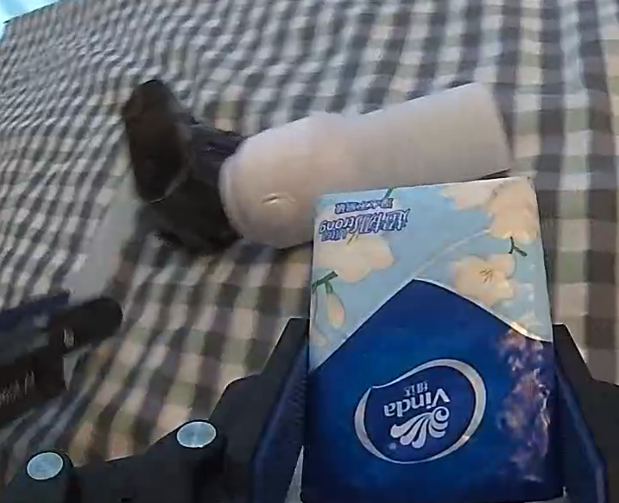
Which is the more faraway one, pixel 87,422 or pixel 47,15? pixel 47,15
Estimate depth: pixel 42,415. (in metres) 0.213
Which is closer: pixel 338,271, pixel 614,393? pixel 614,393
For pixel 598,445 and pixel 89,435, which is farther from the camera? pixel 89,435
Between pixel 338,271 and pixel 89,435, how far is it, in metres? 0.145
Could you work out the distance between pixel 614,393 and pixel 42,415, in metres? 0.226
